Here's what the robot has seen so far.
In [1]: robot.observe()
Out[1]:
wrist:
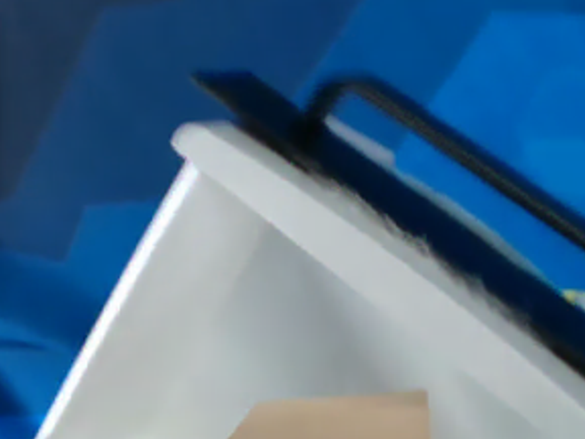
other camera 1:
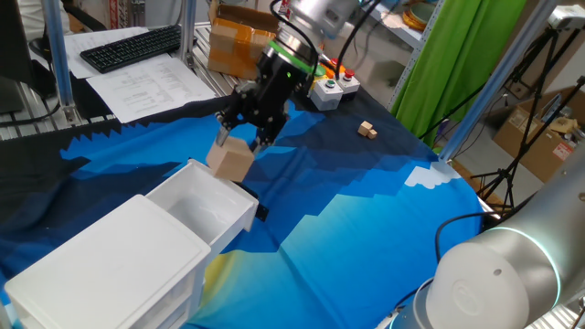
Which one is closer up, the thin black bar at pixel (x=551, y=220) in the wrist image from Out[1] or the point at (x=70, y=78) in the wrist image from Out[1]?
The thin black bar at pixel (x=551, y=220) in the wrist image from Out[1]
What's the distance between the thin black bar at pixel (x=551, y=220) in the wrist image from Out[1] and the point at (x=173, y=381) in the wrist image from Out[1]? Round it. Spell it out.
Twenty-one centimetres
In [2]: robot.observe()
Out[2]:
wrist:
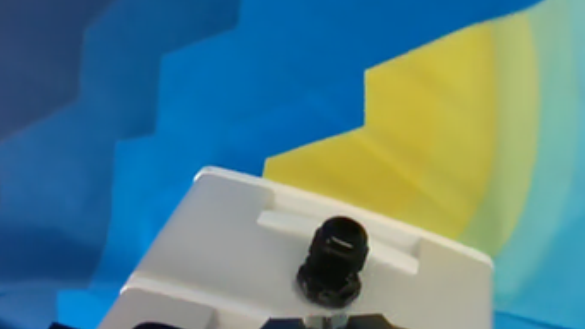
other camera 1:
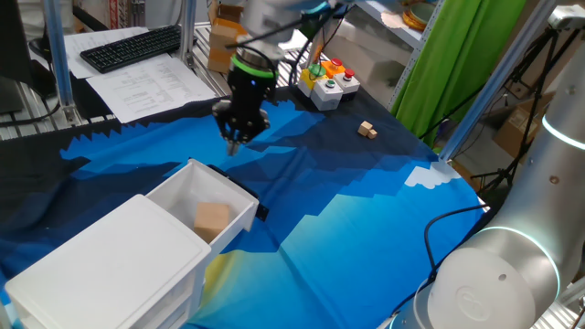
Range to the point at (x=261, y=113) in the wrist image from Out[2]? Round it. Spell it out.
Forty-one centimetres
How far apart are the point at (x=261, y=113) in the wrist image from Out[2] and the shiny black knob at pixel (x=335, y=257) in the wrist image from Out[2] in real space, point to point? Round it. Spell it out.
Ten centimetres
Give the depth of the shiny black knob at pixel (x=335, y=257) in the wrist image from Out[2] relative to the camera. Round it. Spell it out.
Thirty-five centimetres
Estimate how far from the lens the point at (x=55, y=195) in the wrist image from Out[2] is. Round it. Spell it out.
Forty-seven centimetres
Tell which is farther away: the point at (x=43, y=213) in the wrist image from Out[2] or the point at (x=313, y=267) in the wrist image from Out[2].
The point at (x=43, y=213) in the wrist image from Out[2]
